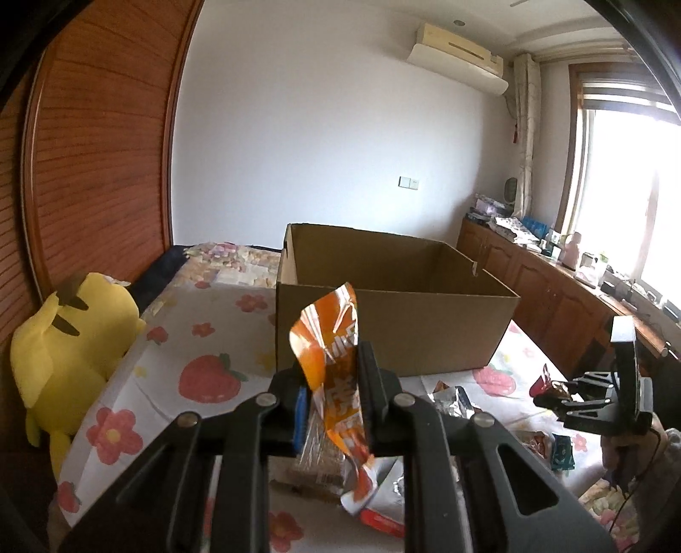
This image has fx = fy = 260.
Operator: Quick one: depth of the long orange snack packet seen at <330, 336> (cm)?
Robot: ~11.3 cm
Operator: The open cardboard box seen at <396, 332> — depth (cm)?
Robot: ~27.2 cm
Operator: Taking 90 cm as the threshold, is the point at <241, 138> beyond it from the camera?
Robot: yes
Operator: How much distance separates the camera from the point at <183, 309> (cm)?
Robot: ~36.7 cm
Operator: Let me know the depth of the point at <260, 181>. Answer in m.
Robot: ~1.829 m
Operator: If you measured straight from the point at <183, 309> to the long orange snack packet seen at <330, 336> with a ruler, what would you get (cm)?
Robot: ~35.3 cm
